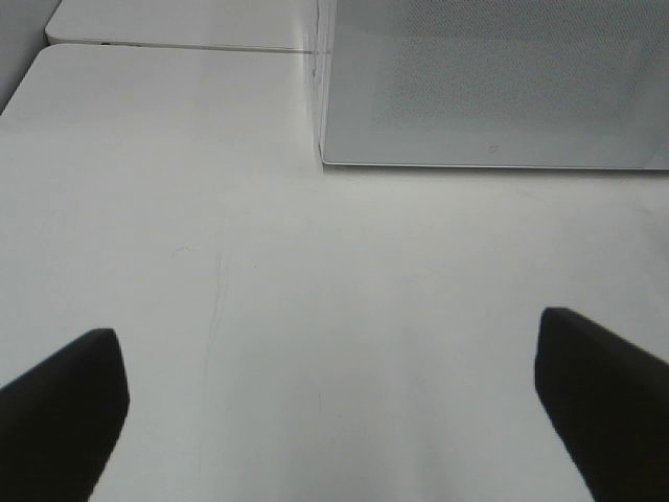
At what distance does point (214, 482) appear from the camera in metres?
0.333

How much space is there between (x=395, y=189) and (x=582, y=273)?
0.191m

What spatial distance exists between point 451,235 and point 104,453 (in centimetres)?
41.9

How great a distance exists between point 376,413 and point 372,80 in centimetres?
27.5

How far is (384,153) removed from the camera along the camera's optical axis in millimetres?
518

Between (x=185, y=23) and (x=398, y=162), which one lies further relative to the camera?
(x=185, y=23)

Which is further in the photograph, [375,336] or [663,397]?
[375,336]

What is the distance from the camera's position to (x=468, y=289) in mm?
453

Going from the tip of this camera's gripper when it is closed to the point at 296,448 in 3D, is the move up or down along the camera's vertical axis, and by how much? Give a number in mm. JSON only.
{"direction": "down", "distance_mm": 117}

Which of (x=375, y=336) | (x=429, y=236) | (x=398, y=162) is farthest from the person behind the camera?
(x=398, y=162)

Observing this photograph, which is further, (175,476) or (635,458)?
(175,476)

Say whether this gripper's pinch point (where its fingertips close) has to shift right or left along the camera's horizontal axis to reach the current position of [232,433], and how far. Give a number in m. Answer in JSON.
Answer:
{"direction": "left", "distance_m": 0.068}

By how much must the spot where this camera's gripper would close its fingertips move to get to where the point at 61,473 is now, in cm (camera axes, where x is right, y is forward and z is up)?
(-4.9, -2.6, -1.3)

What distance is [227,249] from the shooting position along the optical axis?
1.519 feet

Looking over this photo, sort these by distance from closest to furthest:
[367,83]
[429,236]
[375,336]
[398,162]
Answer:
[375,336]
[367,83]
[429,236]
[398,162]

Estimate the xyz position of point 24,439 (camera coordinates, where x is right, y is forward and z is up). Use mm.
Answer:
(-50, 84, -34)

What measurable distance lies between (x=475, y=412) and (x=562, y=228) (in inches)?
8.89

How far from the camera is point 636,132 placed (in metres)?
0.518

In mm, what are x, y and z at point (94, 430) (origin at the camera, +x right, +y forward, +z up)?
(-48, 106, -41)

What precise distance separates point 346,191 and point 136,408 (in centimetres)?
27.5

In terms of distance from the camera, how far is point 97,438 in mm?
107

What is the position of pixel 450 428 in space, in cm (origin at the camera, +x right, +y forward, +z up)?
(8.4, 36.9, -14.2)

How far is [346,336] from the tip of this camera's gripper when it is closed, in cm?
29.7

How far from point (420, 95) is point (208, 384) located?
30.2 cm

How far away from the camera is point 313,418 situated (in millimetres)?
366

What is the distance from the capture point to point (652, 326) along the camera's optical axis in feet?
1.447

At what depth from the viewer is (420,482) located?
0.343 m
